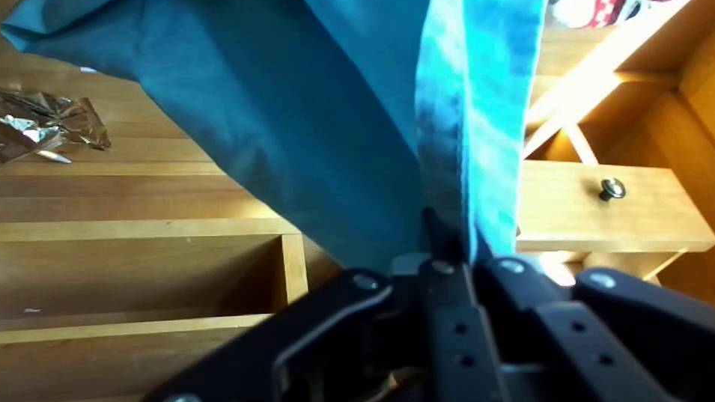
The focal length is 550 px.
Operator: Which one is closer up, point (660, 96) or the brown wrapper near (19, 126)?
Robot: the brown wrapper near (19, 126)
Operator: Any idea how far point (244, 239) is from point (15, 150)? No need to be exact. Say it as you would aloud.
Robot: eleven inches
Operator: Not the pixel distance, the real one: how far is point (620, 99) from the brown wrapper near (19, 126)? No need to be exact. Say it as you would aloud.
Robot: twenty-six inches
Operator: For this image, is point (15, 150) less than 50 inches away from the camera?
Robot: yes
Operator: How far into the scene is point (472, 297), counting from the camera? No need to be exact. Say it as you would aloud.
Robot: four inches
